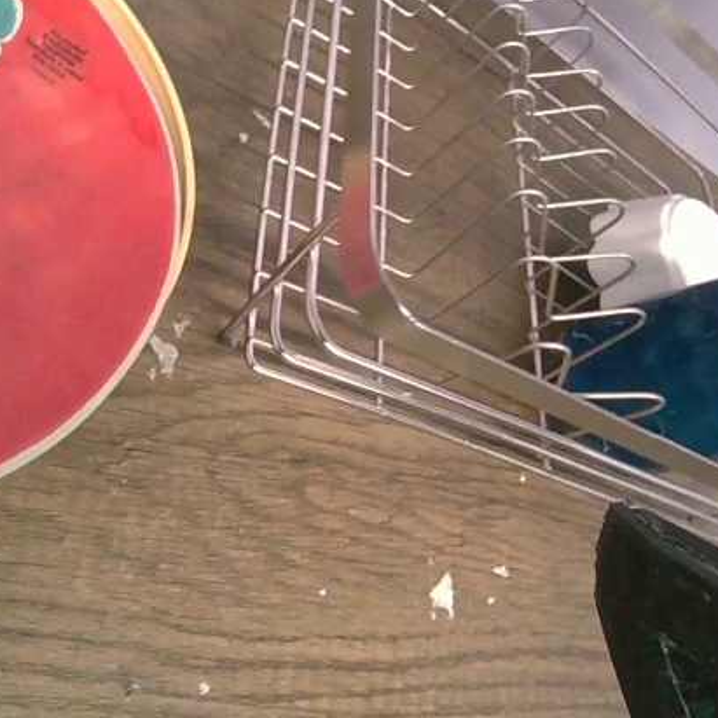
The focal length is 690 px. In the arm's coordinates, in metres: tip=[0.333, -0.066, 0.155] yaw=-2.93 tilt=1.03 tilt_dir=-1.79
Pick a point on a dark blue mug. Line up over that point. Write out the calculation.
Dark blue mug: at (715, 346)
Spot straight below the gripper: (3, 602)
Gap right in the picture ≈ 0.264 m
Gap up in the picture ≈ 0.105 m
Picture right, in the arm's axes = (cos(yaw), sin(yaw)) = (cos(-2.93), sin(-2.93)) = (-0.978, -0.210)
Picture up, in the arm's axes = (-sin(yaw), cos(yaw)) = (0.210, -0.978)
Move = gap right * picture right + gap up * picture up = 0.264 * (-0.978, -0.210) + 0.105 * (0.210, -0.978) = (-0.236, -0.158) m
New position = tip + move = (0.333, -0.066) + (-0.236, -0.158) = (0.097, -0.224) m
Distance to move = sqrt((-0.236)^2 + (-0.158)^2) = 0.284 m
Lined up already (within 0.02 m)? 0.284 >= 0.02, so no
